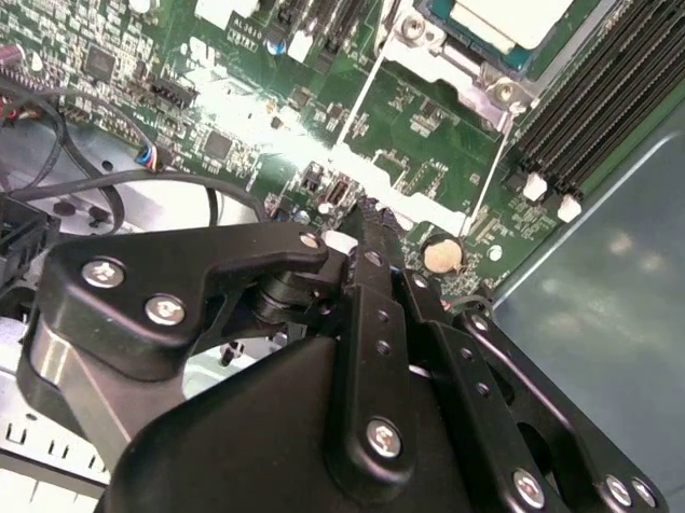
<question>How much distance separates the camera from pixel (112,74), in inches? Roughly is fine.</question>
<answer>about 7 inches</answer>
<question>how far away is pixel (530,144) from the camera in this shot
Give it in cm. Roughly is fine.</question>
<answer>about 19 centimeters</answer>
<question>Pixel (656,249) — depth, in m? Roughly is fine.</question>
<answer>about 0.20 meters</answer>
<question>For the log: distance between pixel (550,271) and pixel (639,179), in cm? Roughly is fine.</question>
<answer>about 6 centimeters</answer>
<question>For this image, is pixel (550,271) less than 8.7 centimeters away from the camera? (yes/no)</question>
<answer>no</answer>
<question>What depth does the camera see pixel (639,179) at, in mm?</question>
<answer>about 187 millimeters</answer>
